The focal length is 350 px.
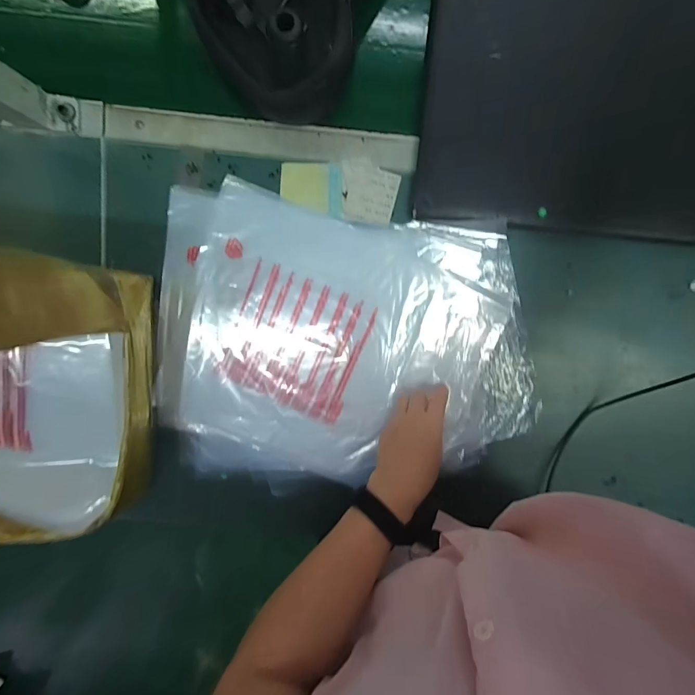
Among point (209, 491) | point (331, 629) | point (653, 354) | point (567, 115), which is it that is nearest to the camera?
point (331, 629)

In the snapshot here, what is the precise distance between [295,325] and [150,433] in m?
0.233

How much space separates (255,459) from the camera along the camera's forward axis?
486 mm

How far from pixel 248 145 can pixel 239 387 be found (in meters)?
0.306

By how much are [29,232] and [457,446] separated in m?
0.639

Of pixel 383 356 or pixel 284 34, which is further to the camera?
pixel 383 356

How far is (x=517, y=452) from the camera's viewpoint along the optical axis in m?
0.471

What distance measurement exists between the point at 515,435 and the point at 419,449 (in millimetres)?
168

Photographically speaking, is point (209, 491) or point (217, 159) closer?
point (217, 159)

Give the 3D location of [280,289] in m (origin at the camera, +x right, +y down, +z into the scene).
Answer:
(-0.088, -0.075, 0.453)

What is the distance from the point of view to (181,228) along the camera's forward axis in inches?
17.37

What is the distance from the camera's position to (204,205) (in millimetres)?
436

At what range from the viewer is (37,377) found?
0.463 meters

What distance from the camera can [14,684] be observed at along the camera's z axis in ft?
4.256

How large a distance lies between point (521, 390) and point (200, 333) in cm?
43.4

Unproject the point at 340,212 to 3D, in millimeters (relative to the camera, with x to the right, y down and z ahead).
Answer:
(-9, -169, 438)

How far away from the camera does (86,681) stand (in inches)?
51.15

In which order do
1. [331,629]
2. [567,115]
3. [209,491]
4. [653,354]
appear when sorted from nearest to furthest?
[331,629] → [567,115] → [653,354] → [209,491]

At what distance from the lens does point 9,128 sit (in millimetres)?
426

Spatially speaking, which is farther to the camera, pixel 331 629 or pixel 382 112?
pixel 382 112

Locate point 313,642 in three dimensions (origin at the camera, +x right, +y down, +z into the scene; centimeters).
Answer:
(-2.9, 25.2, 29.5)

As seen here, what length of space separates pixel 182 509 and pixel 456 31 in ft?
5.260

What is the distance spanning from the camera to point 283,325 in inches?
18.14
